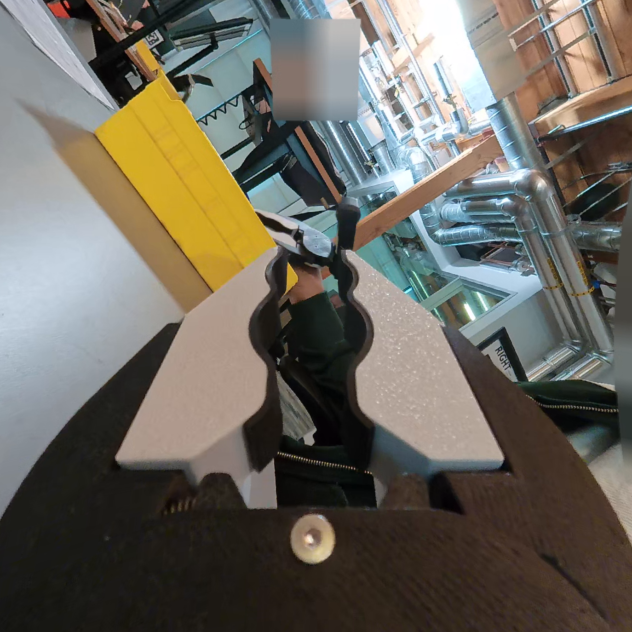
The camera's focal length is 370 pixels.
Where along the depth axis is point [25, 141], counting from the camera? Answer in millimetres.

245 millimetres.

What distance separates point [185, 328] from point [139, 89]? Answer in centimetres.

426.9 centimetres.

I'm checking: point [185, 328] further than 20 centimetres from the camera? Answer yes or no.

No.

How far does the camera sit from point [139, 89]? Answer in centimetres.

336.5 centimetres.

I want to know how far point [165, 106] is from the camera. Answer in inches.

15.4 inches.

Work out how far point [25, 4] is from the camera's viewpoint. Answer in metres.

0.459 metres.

